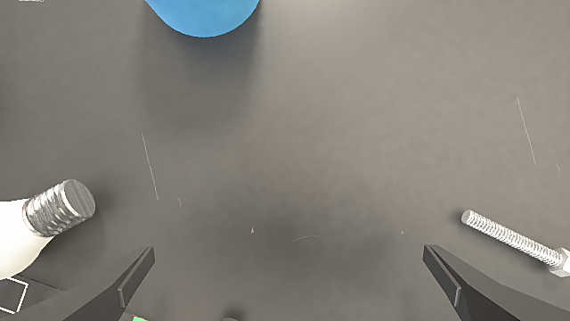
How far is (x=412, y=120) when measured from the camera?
0.138 m

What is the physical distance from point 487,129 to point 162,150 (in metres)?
0.137

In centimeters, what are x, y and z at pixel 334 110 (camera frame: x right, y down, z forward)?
(2.1, -2.1, 13.9)

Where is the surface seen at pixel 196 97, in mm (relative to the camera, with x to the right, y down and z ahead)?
(-38, -27, 140)

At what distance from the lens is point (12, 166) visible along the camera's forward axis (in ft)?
0.459

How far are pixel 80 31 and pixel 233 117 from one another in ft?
0.248

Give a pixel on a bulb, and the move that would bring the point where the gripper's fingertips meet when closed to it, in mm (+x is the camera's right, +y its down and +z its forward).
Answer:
[39, 223], offset (-89, -10, 1)

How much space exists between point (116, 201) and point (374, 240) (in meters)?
0.110

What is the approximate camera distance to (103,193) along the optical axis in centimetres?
13.9

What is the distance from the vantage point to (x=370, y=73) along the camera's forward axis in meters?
0.139

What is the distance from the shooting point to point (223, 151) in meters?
0.139

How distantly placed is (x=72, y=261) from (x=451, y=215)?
160mm

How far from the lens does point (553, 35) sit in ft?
0.455

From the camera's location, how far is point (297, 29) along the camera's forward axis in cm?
14.0

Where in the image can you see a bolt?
(501, 234)

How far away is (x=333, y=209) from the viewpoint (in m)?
0.138
